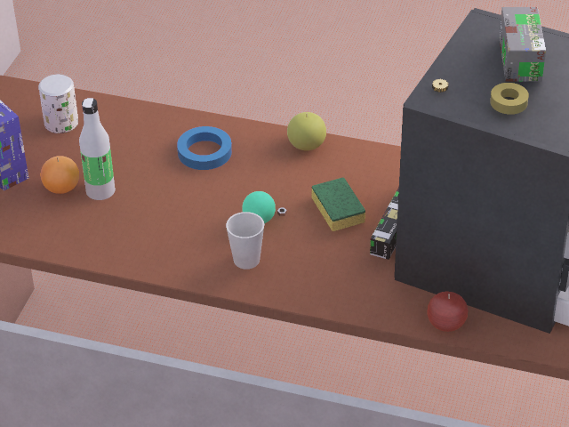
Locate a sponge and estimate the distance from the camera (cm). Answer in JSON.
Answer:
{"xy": [338, 204], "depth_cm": 305.7}

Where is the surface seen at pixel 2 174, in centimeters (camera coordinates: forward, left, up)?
(312.1, 57.9, 7.9)

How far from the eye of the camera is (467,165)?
105.12 inches

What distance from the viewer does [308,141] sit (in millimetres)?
3184

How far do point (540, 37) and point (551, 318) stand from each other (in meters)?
0.520

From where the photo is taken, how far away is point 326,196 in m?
3.075

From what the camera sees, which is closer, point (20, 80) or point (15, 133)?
point (15, 133)

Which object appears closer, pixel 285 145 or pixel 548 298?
pixel 548 298

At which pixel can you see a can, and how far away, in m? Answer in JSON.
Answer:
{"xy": [59, 103], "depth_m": 3.223}

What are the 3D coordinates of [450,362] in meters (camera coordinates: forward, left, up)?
(3.725, -0.406, -0.365)

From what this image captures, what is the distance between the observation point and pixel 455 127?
2627mm

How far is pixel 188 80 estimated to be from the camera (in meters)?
4.565

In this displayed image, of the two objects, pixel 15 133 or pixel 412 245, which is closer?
pixel 412 245

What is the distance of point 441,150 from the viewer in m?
2.676

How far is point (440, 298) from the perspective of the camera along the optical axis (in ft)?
9.227

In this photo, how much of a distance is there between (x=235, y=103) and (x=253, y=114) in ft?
0.247

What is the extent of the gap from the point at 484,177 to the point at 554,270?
8.75 inches

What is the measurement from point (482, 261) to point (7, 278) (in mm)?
1409

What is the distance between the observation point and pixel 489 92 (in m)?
2.680
